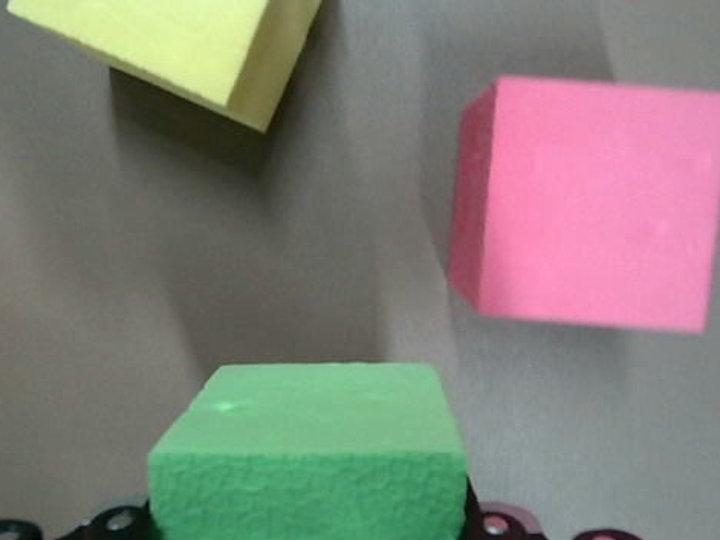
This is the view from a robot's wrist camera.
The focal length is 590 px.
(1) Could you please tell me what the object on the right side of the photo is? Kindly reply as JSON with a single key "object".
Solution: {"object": "pink block"}
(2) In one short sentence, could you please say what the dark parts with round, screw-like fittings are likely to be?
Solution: They are likely parts of the gripper.
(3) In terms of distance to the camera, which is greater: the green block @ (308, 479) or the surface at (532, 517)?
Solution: surface at (532, 517)
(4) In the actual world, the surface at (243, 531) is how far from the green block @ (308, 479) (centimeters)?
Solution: 1.6
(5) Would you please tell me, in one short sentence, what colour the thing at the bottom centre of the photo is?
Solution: It is green.
